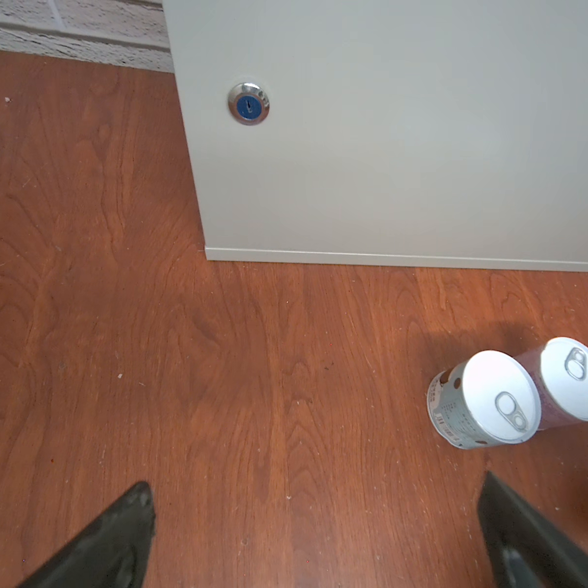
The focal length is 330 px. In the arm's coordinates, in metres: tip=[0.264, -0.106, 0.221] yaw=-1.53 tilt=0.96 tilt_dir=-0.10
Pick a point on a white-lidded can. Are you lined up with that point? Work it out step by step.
White-lidded can: at (484, 407)
Going straight down, the gripper lands at: (265, 493)
Error right in the picture ~ 0.178 m
Error up in the picture ~ 0.059 m
Picture right, in the arm's axes = (cos(yaw), sin(yaw)) = (cos(-1.53), sin(-1.53)) = (0.041, -0.999)
Picture up, in the arm's axes = (-sin(yaw), cos(yaw)) = (0.999, 0.041)
Move = error right * picture right + error up * picture up = 0.178 * (0.041, -0.999) + 0.059 * (0.999, 0.041) = (0.066, -0.175) m
Goal = tip + move = (0.264, -0.106) + (0.066, -0.175) = (0.330, -0.281) m
Length of the move = sqrt(0.066**2 + (-0.175)**2) = 0.187 m
Lined up (within 0.02 m)? 0.187 >= 0.02, so no
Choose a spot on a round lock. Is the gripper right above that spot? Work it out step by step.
Round lock: at (249, 105)
Going straight down, the gripper lands at: (265, 493)
Error right in the picture ~ -0.036 m
Error up in the picture ~ 0.206 m
Picture right, in the arm's axes = (cos(yaw), sin(yaw)) = (cos(-1.53), sin(-1.53)) = (0.041, -0.999)
Picture up, in the arm's axes = (-sin(yaw), cos(yaw)) = (0.999, 0.041)
Move = error right * picture right + error up * picture up = -0.036 * (0.041, -0.999) + 0.206 * (0.999, 0.041) = (0.204, 0.044) m
Goal = tip + move = (0.264, -0.106) + (0.204, 0.044) = (0.468, -0.062) m
Length of the move = sqrt(0.204**2 + 0.044**2) = 0.209 m
Lined up (within 0.02 m)? 0.209 >= 0.02, so no
